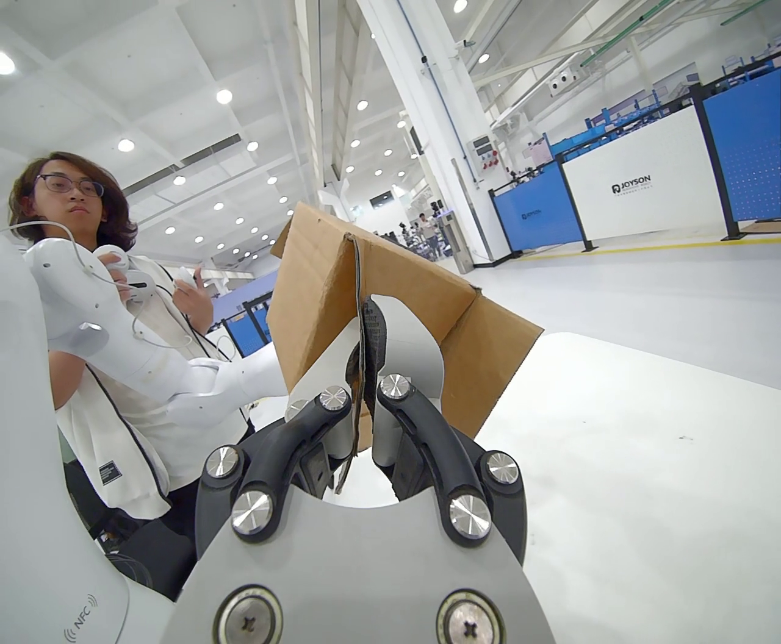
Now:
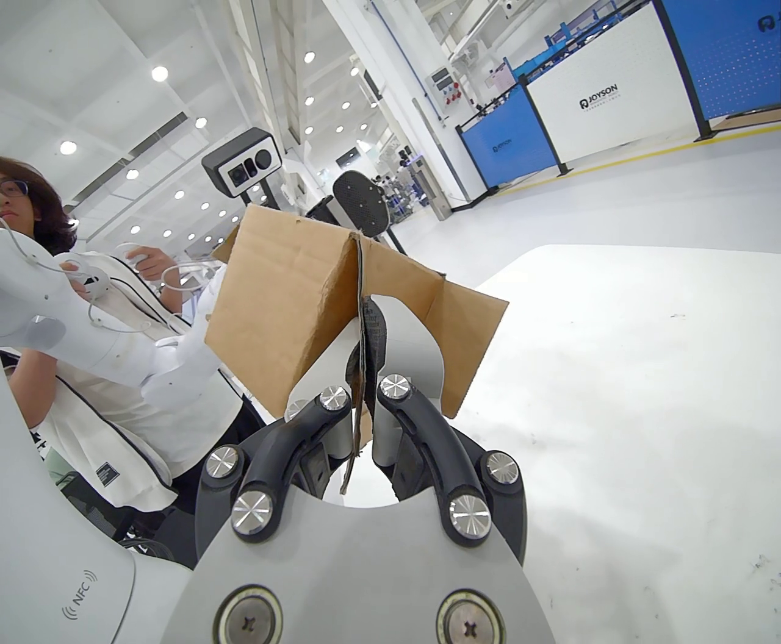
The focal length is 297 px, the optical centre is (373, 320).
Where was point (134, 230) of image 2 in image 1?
[169, 231]
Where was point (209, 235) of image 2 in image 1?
[237, 248]
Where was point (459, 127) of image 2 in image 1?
[492, 191]
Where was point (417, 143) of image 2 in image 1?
[450, 199]
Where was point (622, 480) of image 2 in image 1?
[613, 597]
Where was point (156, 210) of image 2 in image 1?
[194, 216]
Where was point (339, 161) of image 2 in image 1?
[373, 201]
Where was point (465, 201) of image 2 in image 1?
[488, 260]
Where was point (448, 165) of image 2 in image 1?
[476, 224]
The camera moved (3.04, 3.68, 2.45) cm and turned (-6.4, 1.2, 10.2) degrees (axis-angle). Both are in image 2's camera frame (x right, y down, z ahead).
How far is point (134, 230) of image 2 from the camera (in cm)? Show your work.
Same point in image 1: (169, 231)
Lens distortion: small
Corrected for the turn = (169, 231) rotated by (6.4, -1.2, -10.2) degrees = (136, 233)
Parallax in y = 233 − 230 = 3 px, too small to triangulate
Estimated depth ≈ 523.5 cm
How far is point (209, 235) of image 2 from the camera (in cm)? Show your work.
Same point in image 1: (237, 248)
Lens distortion: small
Corrected for the turn = (237, 248) rotated by (6.4, -1.2, -10.2) degrees = (211, 238)
Parallax in y = 238 − 235 = 3 px, too small to triangulate
Estimated depth ≈ 565.5 cm
